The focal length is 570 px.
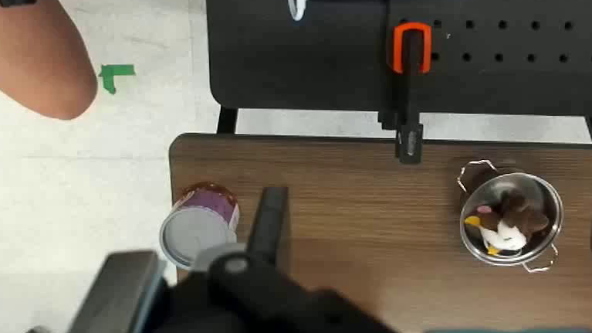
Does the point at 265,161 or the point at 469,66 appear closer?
the point at 469,66

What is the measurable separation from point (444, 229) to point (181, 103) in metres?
0.806

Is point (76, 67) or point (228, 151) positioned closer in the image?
point (228, 151)

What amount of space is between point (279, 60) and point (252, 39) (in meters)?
0.027

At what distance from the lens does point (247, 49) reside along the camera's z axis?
44.4 cm

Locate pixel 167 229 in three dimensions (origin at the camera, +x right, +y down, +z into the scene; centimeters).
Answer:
(-11.0, 5.5, 50.7)

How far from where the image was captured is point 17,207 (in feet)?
4.613

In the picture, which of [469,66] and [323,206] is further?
[323,206]

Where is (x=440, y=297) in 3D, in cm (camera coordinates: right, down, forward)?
(15.8, 14.4, 61.3)

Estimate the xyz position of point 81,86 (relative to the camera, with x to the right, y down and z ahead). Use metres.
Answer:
(-0.311, -0.117, 0.856)

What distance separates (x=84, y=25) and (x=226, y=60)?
879 mm

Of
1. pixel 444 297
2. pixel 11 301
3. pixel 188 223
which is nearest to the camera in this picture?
pixel 188 223

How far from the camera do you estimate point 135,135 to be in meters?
1.293

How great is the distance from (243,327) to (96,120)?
1263 mm

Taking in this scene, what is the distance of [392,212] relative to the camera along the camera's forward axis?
576mm

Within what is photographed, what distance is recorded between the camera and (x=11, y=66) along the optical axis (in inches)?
30.40

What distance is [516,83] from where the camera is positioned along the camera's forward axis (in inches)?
17.15

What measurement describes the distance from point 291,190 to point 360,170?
0.072 m

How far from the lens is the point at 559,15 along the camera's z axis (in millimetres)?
410

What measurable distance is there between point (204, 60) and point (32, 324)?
2.809 ft

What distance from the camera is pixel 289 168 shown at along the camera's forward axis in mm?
563

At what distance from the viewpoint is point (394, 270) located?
60.3 centimetres

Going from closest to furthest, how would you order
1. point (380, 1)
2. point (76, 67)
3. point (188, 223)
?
point (380, 1) → point (188, 223) → point (76, 67)
